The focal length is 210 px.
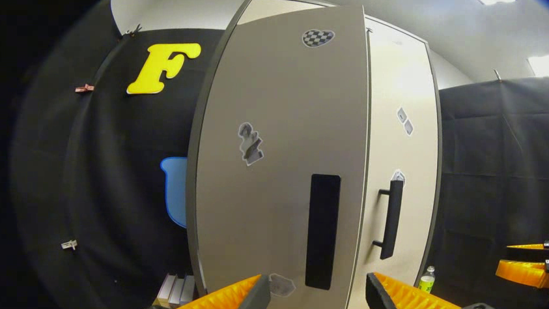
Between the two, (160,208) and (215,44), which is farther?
(215,44)

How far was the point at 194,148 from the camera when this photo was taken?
361 mm

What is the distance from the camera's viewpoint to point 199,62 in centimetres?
90.5

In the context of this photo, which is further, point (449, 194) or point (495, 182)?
point (449, 194)

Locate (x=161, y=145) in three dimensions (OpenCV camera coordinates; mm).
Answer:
(-492, -57, 805)

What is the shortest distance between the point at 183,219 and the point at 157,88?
2.196 ft

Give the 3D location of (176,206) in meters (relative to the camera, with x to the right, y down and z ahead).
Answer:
(-0.434, 0.234, 0.810)

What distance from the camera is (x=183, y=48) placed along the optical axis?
34.62 inches

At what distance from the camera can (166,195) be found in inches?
31.37

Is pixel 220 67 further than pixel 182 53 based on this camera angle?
No

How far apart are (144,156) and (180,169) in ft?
0.58

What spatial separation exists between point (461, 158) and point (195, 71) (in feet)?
5.05

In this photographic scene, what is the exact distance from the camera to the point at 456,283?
0.61 metres

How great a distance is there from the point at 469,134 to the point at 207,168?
131.7 centimetres

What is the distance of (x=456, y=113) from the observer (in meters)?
0.91

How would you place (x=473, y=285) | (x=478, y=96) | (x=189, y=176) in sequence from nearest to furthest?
1. (x=189, y=176)
2. (x=473, y=285)
3. (x=478, y=96)

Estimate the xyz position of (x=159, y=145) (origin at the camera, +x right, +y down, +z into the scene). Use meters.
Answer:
(-0.501, -0.060, 0.802)

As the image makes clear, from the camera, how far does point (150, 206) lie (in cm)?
75.9

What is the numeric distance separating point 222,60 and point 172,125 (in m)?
0.57

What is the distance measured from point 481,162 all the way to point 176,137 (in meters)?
1.54

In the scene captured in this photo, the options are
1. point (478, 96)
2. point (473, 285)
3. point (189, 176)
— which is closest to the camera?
point (189, 176)

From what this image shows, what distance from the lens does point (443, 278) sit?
711 millimetres

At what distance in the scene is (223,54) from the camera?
382mm
